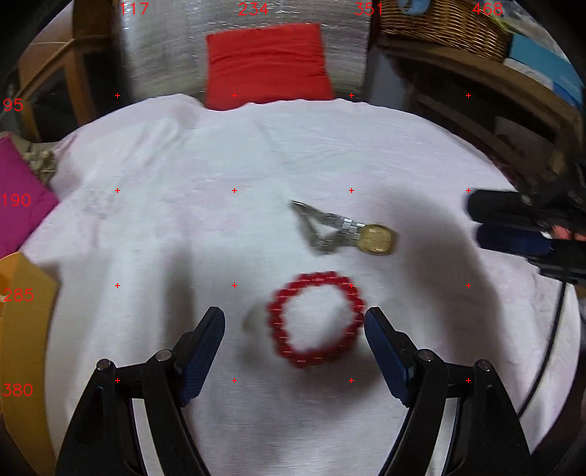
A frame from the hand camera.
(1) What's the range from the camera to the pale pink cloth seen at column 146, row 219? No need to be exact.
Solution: Looks like 20cm.
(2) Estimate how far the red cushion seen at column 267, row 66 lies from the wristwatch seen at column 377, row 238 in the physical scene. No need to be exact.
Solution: 68cm
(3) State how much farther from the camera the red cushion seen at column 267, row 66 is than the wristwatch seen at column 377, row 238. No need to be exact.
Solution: About 35cm further away.
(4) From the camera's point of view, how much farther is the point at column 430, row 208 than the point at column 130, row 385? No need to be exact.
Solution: 15cm farther.
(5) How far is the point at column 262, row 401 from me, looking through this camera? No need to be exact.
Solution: Roughly 11cm from the viewpoint.
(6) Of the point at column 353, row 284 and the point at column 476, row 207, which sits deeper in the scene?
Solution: The point at column 353, row 284, I'd say.
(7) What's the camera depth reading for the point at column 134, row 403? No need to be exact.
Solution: 10cm or so.
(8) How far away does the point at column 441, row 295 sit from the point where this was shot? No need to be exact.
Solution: That's 14cm.
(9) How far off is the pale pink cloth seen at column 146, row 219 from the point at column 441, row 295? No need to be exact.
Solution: Just about 28cm.
